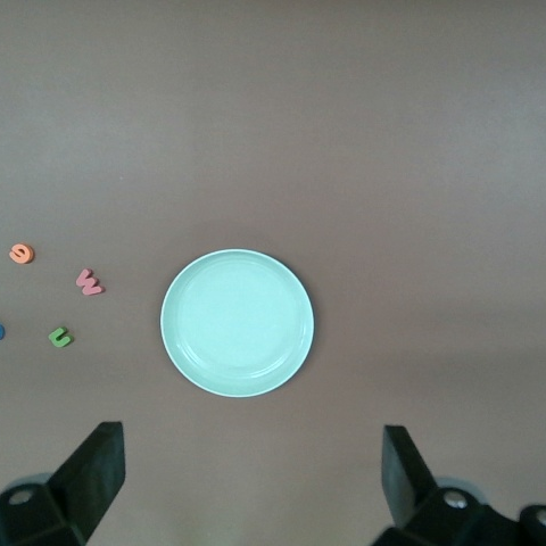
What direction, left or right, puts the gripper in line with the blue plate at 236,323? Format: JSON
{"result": "left"}
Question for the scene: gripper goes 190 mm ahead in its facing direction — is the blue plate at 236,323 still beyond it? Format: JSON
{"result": true}
